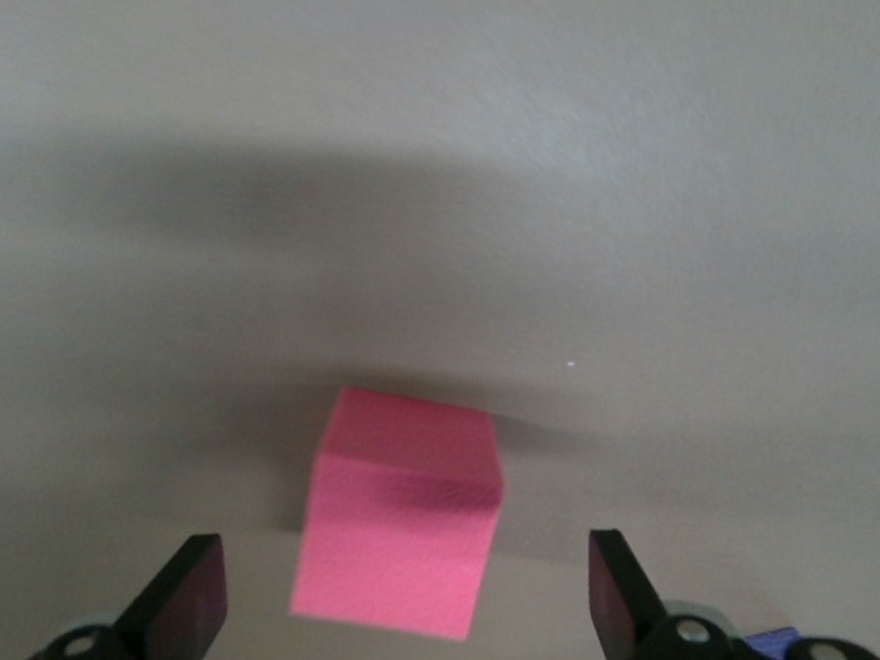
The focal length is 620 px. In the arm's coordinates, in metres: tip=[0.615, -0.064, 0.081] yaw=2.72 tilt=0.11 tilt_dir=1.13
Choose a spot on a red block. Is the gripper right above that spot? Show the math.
Red block: at (402, 513)
Going straight down, the gripper lands at: (413, 482)
Offset right in the image ≈ -0.004 m
Offset up in the image ≈ -0.010 m
Image right, in the arm's axes = (cos(yaw), sin(yaw)) = (cos(2.72), sin(2.72)) = (-0.912, 0.409)
Image up, in the arm's axes = (-sin(yaw), cos(yaw)) = (-0.409, -0.912)
Move = offset right × image right + offset up × image up = -0.004 × (-0.912, 0.409) + (-0.010) × (-0.409, -0.912) = (0.008, 0.007) m
Target = tip + move = (0.615, -0.064) + (0.008, 0.007) = (0.623, -0.057) m
Distance to move = √(0.008² + 0.007²) = 0.011 m
Lined up (within 0.02 m)? 0.011 < 0.02, so yes
